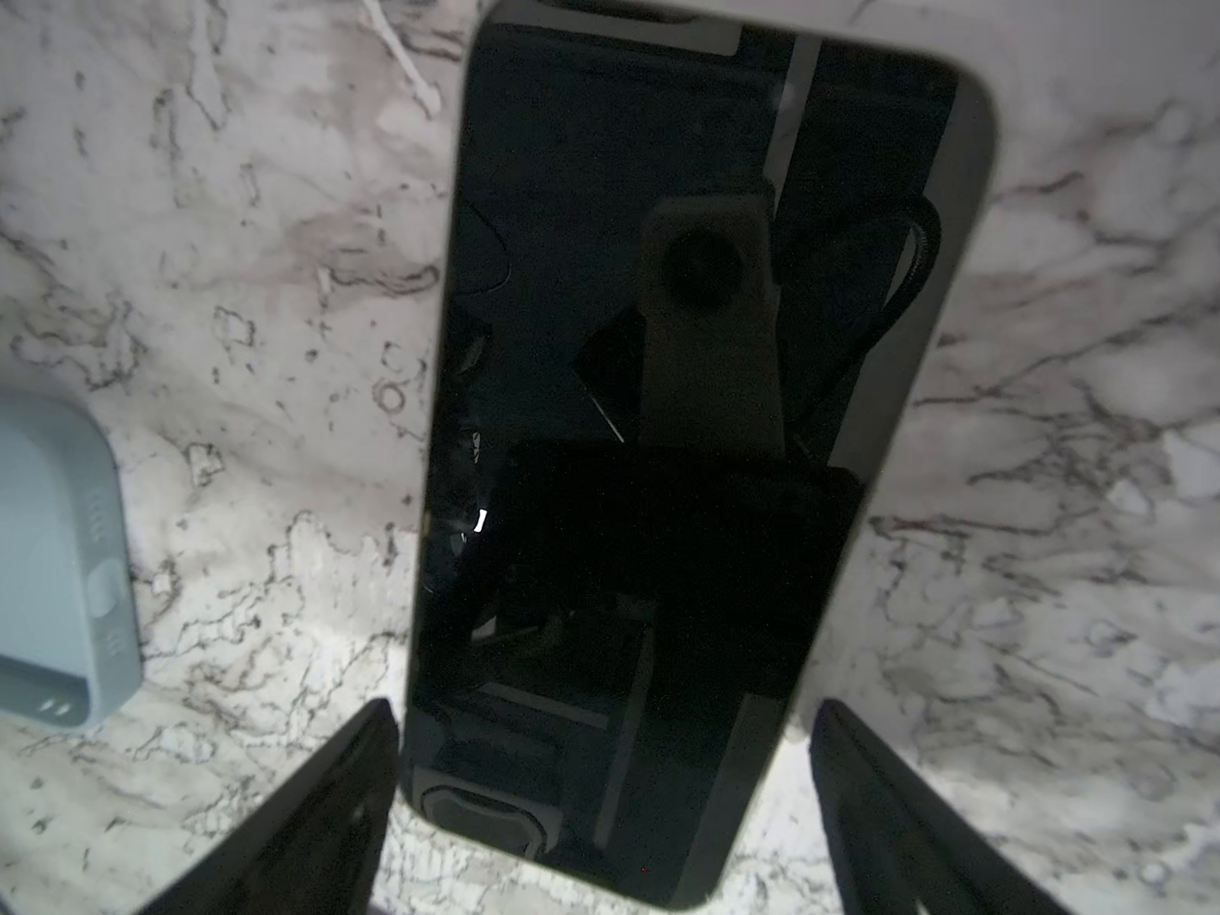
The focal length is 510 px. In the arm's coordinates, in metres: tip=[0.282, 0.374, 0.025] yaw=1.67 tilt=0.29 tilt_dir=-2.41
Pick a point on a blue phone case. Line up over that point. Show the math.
Blue phone case: pixel (1, 539)
Going straight down, the gripper lands at: (608, 706)
Error right in the picture ≈ -0.140 m
Error up in the picture ≈ 0.024 m
Picture right, in the arm's axes = (cos(yaw), sin(yaw)) = (cos(1.67), sin(1.67)) = (-0.099, 0.995)
Picture up, in the arm's axes = (-sin(yaw), cos(yaw)) = (-0.995, -0.099)
Move = error right × picture right + error up × picture up = -0.140 × (-0.099, 0.995) + 0.024 × (-0.995, -0.099) = (-0.010, -0.142) m
Target = tip + move = (0.282, 0.374) + (-0.010, -0.142) = (0.272, 0.232) m
Length of the move = √((-0.010)² + (-0.142)²) = 0.142 m
Lined up to begin with (within 0.02 m)? 0.142 ≥ 0.02, so no
